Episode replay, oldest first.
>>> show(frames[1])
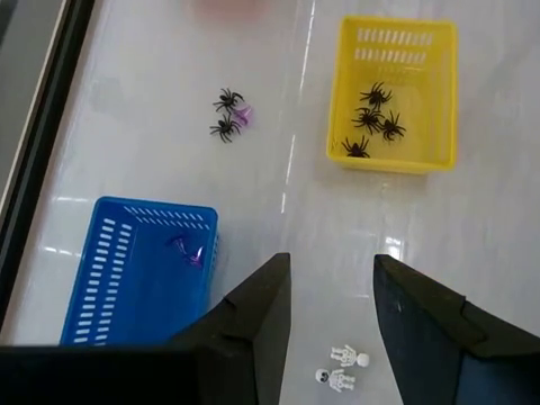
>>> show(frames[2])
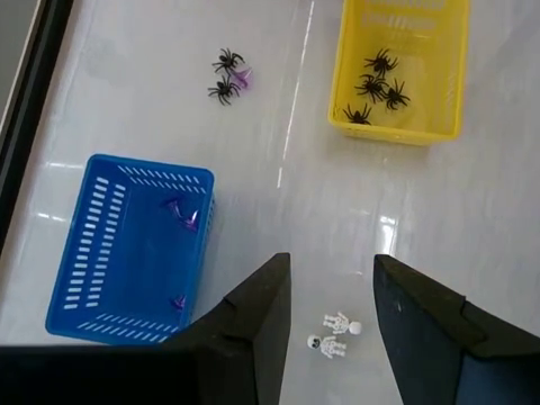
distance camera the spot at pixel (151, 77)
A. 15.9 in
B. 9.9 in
A
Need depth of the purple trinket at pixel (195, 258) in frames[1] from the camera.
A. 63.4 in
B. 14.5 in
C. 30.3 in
B
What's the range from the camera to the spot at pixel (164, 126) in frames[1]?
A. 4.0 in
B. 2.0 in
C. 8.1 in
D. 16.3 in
D
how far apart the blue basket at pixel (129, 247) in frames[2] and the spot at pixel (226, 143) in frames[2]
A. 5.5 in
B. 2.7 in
A
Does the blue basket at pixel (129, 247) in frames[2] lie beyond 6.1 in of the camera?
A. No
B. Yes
B
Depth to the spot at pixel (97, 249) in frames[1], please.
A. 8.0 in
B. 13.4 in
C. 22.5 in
B
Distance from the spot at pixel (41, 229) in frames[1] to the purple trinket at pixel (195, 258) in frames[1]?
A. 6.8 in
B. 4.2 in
A
